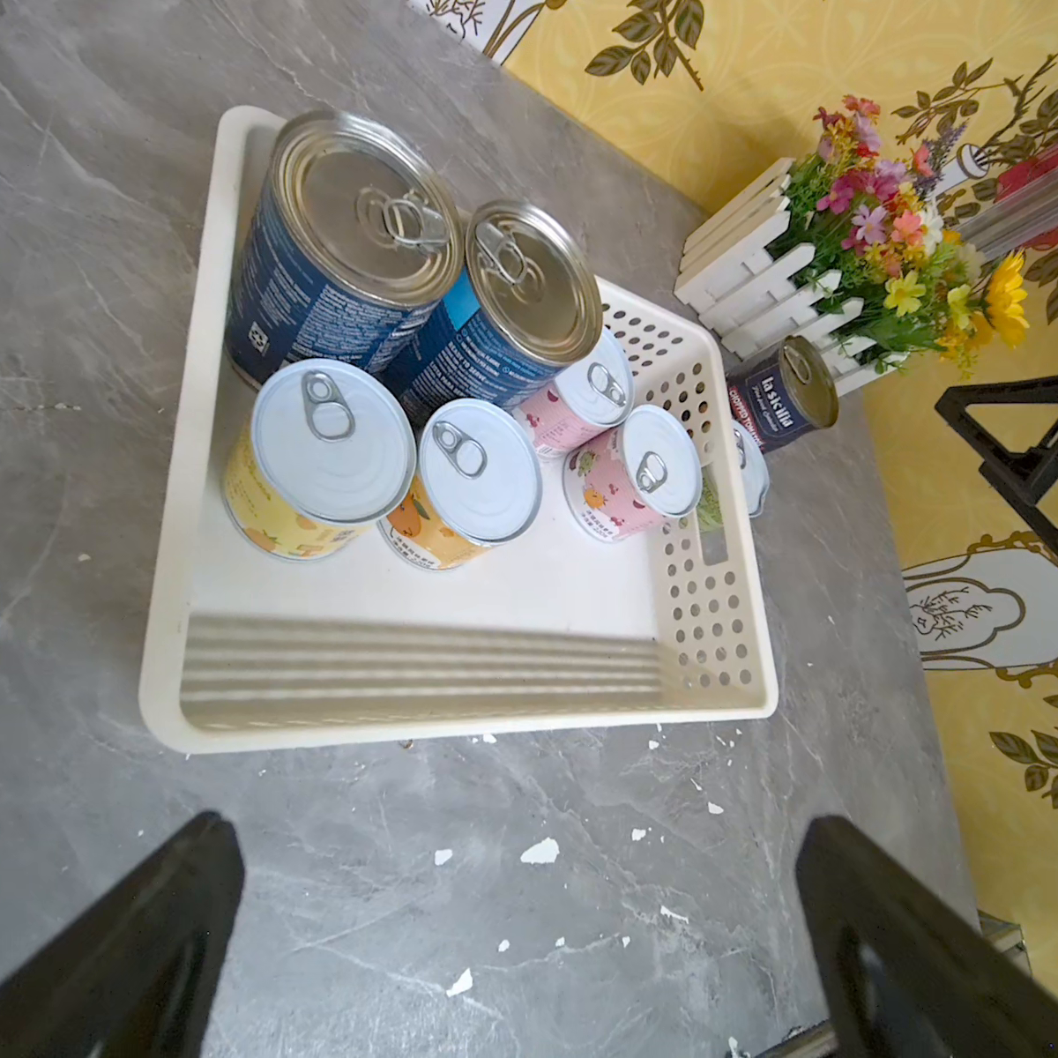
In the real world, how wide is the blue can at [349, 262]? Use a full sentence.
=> The blue can at [349, 262] measures 81 mm across.
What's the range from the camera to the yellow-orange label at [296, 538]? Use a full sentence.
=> The yellow-orange label at [296, 538] is at a depth of 273 mm.
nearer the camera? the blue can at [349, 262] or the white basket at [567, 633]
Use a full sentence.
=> Depth-wise, of the blue can at [349, 262] and the white basket at [567, 633], the nearer is the blue can.
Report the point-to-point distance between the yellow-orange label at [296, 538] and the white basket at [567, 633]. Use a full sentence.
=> The yellow-orange label at [296, 538] and the white basket at [567, 633] are 191 mm apart.
